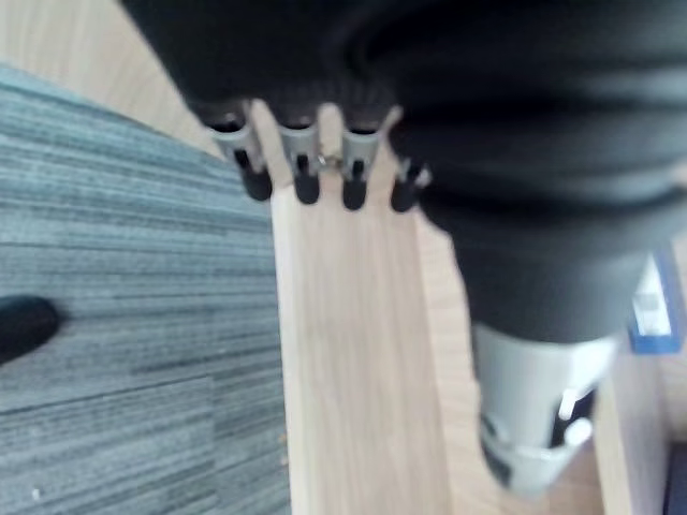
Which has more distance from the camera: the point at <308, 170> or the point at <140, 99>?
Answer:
point at <140, 99>
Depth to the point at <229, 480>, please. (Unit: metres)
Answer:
0.47
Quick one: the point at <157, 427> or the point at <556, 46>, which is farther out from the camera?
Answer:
point at <157, 427>
